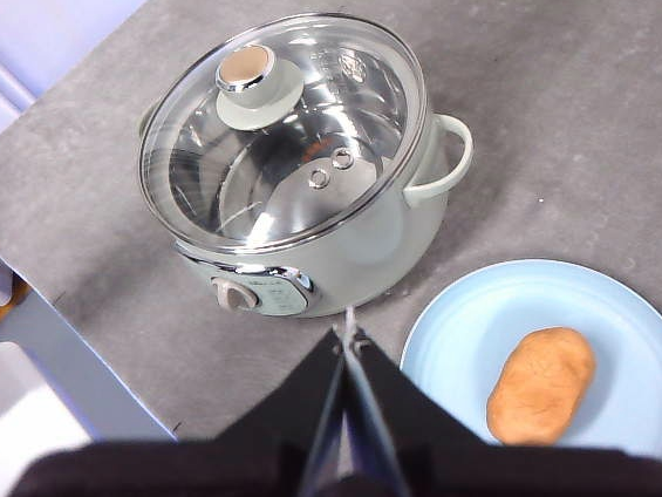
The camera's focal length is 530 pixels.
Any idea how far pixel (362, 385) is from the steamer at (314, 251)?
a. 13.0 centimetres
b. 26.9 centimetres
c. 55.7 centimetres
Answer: b
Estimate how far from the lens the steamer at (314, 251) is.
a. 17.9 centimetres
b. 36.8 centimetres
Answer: b
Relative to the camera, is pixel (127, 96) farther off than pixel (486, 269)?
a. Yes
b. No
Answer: a
